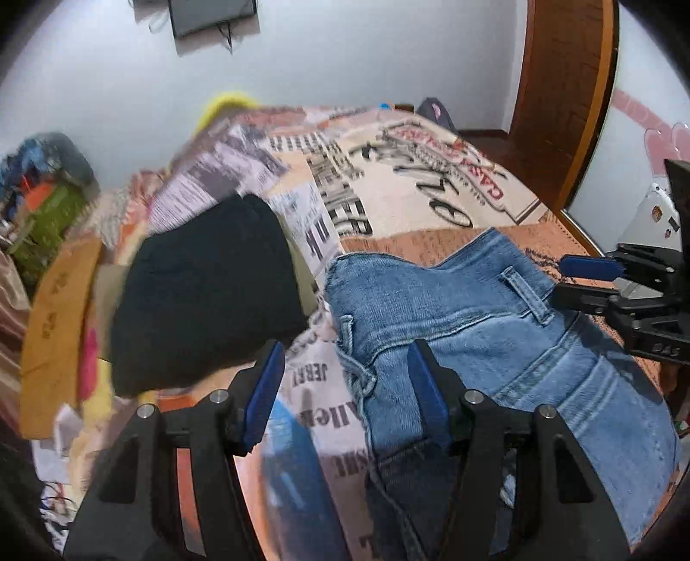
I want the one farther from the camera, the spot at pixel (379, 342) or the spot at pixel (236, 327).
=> spot at pixel (236, 327)
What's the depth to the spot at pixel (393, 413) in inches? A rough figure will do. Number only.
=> 4
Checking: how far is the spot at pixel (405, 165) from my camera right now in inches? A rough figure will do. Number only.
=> 14
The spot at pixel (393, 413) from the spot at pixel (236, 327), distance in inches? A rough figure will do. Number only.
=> 6
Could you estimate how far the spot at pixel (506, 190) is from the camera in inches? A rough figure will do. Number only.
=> 15
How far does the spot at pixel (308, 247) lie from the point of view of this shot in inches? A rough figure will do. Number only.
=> 12
